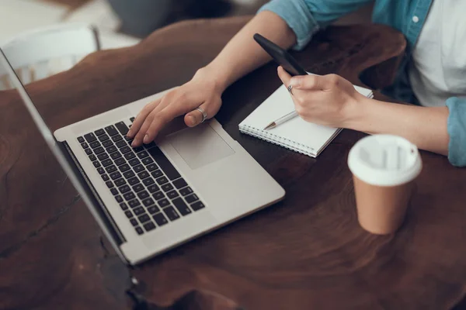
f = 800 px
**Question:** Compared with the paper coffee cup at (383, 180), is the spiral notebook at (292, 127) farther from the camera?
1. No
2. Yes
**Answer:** 2

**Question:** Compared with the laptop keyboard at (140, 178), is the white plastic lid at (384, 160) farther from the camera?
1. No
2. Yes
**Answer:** 1

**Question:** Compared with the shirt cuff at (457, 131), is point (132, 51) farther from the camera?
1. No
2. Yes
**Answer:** 2

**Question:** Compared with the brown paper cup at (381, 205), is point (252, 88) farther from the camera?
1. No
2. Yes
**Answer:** 2

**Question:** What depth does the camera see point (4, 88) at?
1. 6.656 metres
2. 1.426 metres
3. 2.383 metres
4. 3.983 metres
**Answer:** 2

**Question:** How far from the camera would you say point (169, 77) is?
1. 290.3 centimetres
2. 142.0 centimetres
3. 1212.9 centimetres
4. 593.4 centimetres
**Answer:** 2

